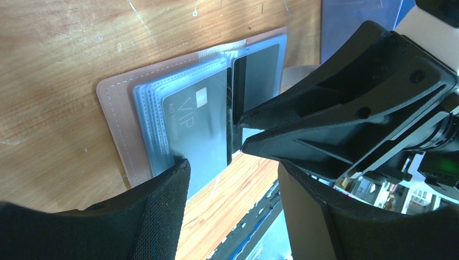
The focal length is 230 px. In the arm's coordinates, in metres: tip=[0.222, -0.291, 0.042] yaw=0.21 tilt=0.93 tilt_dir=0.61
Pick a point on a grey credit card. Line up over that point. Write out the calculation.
Grey credit card: at (195, 105)
Where the gripper would land: (205, 146)
Error right in the picture: about -0.008 m
Error up in the picture: about 0.034 m
Picture right, in the arm's axes = (cos(yaw), sin(yaw)) = (cos(0.21), sin(0.21)) = (0.978, 0.208)
Picture up, in the arm's axes = (-sin(yaw), cos(yaw)) = (-0.208, 0.978)
Move = error right * picture right + error up * picture up = -0.008 * (0.978, 0.208) + 0.034 * (-0.208, 0.978) = (-0.015, 0.032) m
New position = tip + move = (0.222, -0.291) + (-0.015, 0.032) = (0.207, -0.259) m
Length of the move = sqrt((-0.015)^2 + 0.032^2) = 0.035 m
Lined up already (within 0.02 m)? 0.035 >= 0.02, so no
